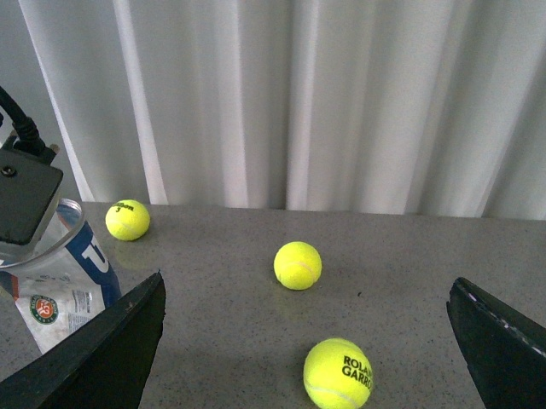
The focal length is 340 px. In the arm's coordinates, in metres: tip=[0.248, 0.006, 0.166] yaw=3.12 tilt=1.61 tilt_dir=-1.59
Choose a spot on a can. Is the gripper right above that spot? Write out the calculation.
Can: pixel (68, 294)
Where the gripper would land: below the image
Offset right in the image ≈ -0.169 m
Offset up in the image ≈ 0.120 m
Image right, in the arm's axes = (cos(yaw), sin(yaw)) = (cos(3.12), sin(3.12)) = (-1.000, 0.022)
Image up, in the arm's axes = (-sin(yaw), cos(yaw)) = (-0.022, -1.000)
Move = offset right × image right + offset up × image up = -0.169 × (-1.000, 0.022) + 0.120 × (-0.022, -1.000) = (0.166, -0.124) m
New position = tip + move = (0.248, 0.006) + (0.166, -0.124) = (0.414, -0.118) m
Distance to move = √(0.166² + (-0.124)²) = 0.207 m
Lined up (within 0.02 m)? 0.207 ≥ 0.02, so no
